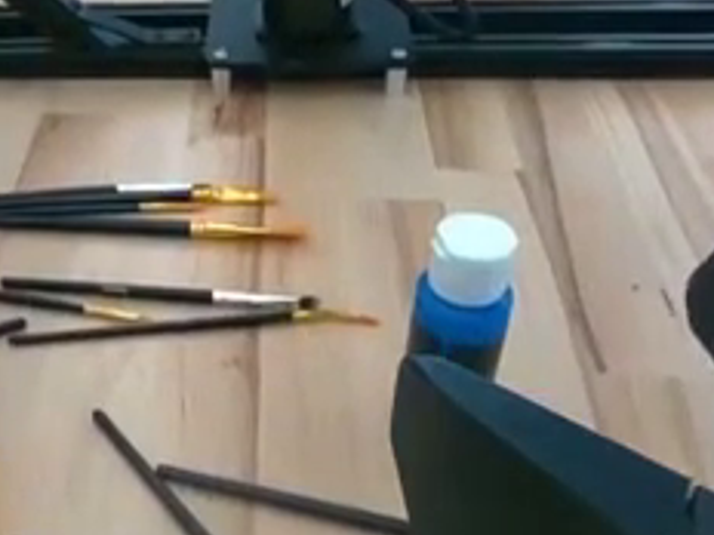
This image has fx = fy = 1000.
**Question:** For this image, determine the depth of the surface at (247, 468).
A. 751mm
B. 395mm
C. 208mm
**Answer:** B

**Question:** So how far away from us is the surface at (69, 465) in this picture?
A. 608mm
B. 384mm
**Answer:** B

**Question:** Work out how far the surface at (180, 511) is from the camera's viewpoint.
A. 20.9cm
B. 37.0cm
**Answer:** B

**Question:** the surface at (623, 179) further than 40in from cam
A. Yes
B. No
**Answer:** B

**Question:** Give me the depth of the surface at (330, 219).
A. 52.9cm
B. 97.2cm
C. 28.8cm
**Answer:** A

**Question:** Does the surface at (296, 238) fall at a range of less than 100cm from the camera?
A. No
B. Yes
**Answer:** B

